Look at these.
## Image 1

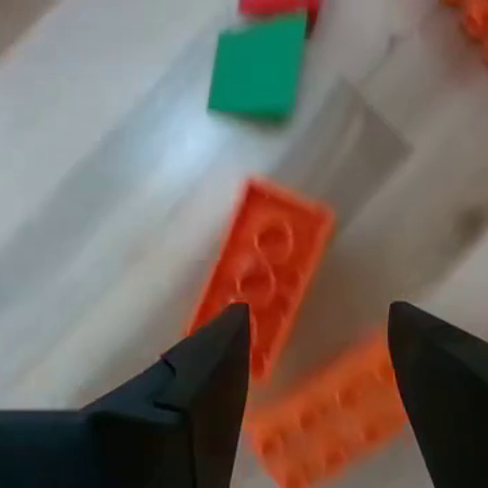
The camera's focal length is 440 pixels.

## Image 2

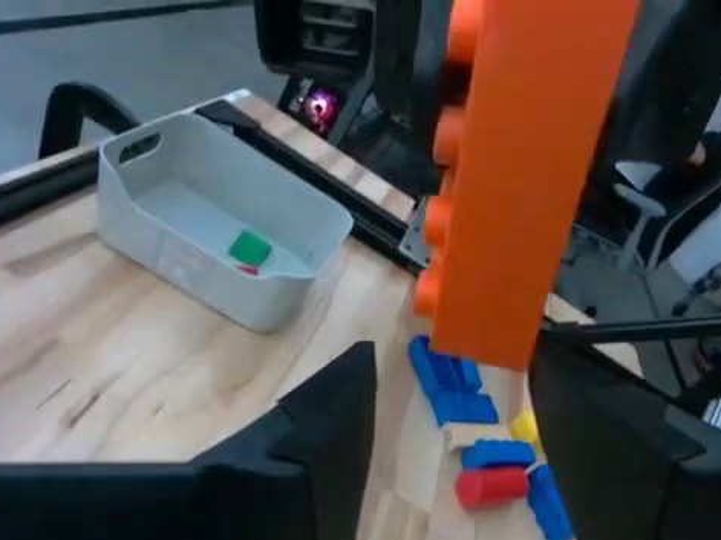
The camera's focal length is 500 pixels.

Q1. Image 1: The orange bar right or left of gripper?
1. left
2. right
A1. 2

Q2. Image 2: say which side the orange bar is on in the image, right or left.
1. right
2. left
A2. 1

